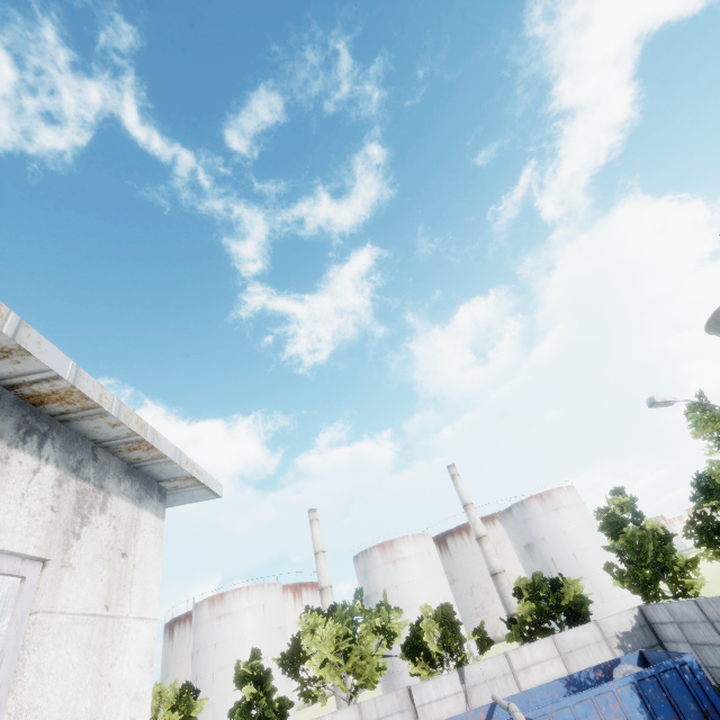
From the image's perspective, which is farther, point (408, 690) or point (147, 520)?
point (408, 690)

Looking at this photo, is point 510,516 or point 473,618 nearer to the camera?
point 510,516

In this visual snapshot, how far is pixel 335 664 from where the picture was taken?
2520 centimetres

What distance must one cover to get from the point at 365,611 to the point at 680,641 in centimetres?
1909

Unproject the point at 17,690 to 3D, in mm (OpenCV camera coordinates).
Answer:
(-1989, 1917, 2090)

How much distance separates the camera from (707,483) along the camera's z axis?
837 inches

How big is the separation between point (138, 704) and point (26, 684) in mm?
1205

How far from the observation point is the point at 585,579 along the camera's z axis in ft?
157

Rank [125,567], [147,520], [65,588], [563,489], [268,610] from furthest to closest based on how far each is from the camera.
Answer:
[563,489] > [268,610] > [147,520] > [125,567] > [65,588]

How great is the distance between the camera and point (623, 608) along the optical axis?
149ft

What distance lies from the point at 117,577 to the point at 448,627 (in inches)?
1114

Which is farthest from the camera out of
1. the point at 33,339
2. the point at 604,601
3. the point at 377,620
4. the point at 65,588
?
the point at 604,601

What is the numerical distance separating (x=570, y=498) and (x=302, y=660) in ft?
150

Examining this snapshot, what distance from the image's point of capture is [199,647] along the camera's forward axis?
48.3 m

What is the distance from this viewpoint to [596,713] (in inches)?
585

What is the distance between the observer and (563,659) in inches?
834

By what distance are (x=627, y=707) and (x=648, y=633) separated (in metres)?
9.31

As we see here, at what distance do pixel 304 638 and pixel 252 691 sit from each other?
5.05 metres

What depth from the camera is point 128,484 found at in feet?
11.6

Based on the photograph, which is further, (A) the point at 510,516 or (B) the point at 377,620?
(A) the point at 510,516

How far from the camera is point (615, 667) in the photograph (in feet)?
59.5

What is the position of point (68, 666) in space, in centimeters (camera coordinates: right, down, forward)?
(-196, 206, 242)

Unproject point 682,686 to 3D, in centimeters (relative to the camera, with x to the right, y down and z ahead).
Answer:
(1351, 1370, 1509)
